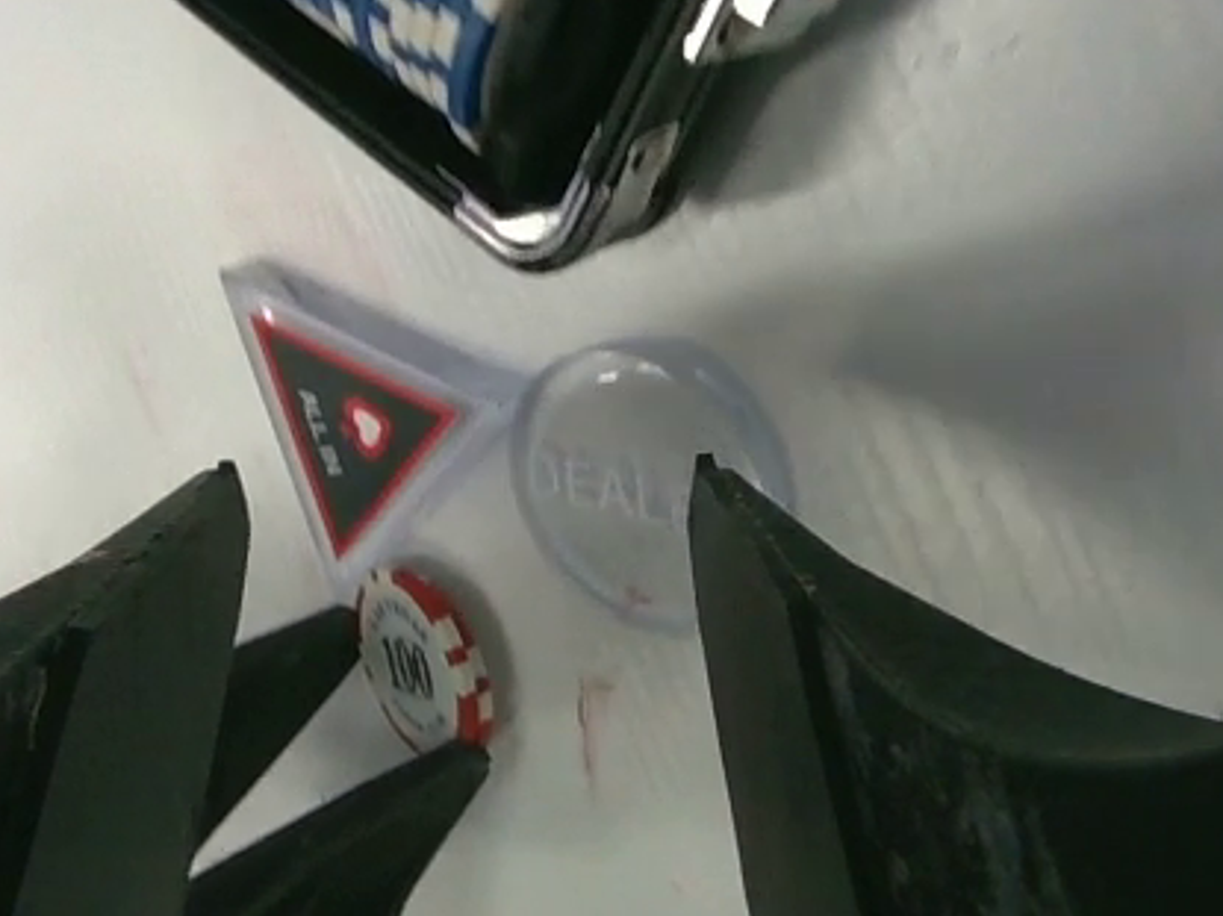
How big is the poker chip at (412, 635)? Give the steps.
True size ≈ 3.6 cm
Edge pixels: (389, 569), (451, 741)
Size in pixels = √((451 - 389)² + (741 - 569)²) = 183 px
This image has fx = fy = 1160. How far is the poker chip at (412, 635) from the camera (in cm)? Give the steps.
Distance from the camera = focal length × true size / size in pixels = 1160 × 3.6 / 183 = 22.8 cm
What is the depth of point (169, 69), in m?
0.235
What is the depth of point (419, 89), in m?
0.138
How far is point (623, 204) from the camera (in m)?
0.140
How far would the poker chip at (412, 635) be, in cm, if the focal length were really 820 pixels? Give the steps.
Distance from the camera = focal length × true size / size in pixels = 820 × 3.6 / 183 = 16.1 cm
